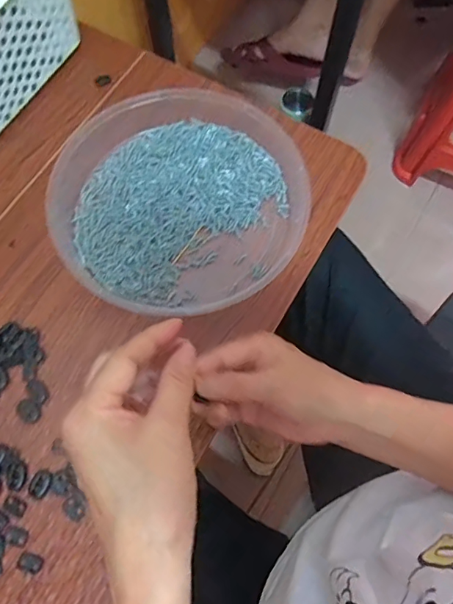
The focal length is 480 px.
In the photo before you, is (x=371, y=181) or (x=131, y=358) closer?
(x=131, y=358)

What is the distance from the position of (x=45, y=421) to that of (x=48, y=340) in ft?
0.25

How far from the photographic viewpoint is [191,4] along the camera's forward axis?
112.3 cm

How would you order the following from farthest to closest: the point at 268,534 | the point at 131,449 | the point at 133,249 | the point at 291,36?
1. the point at 291,36
2. the point at 268,534
3. the point at 133,249
4. the point at 131,449

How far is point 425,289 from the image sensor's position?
1.11 meters

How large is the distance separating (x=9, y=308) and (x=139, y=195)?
6.45 inches

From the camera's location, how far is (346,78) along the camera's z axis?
1219 millimetres

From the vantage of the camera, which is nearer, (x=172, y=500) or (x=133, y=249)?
(x=172, y=500)

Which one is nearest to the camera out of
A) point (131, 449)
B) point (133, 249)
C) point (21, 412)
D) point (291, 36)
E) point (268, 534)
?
point (131, 449)

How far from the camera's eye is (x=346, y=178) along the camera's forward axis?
0.49 m

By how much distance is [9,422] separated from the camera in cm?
39.7

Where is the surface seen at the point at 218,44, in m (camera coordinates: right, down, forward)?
(-0.020, -0.641, 1.188)

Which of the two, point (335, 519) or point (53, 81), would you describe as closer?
point (335, 519)

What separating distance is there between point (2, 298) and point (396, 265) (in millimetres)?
919

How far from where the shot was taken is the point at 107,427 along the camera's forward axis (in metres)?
0.24

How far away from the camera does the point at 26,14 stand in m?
0.45

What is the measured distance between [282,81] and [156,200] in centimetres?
88.9

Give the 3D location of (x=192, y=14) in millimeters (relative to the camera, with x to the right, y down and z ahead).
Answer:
(-81, -689, 1143)

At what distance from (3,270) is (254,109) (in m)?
0.29

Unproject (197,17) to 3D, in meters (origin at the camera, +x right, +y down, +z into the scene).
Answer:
(-0.069, -0.685, 1.149)

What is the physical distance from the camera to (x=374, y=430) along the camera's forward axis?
349 millimetres

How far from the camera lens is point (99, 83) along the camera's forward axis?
518mm

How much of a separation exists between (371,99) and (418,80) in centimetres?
12.5
